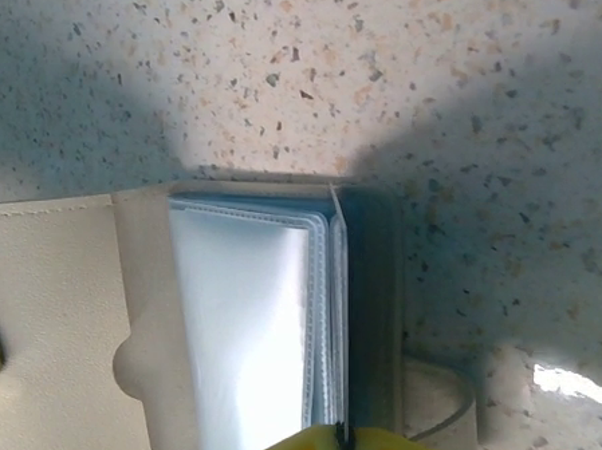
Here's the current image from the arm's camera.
- From where this photo was taken, how far away is the spot at (562, 316)?
- 0.099 m
- What distance separates the spot at (99, 445) from the camera?
- 0.157 m
- The spot at (428, 249) or the spot at (184, 417): which one is nearer the camera?
- the spot at (428, 249)
- camera to the spot at (306, 239) longer than camera to the tan pocket panel near (32, 350)? Reply YES or NO.
- NO
- please estimate depth for the spot at (32, 214)
- 0.146 m
- distance camera the spot at (345, 170)
- 0.128 m
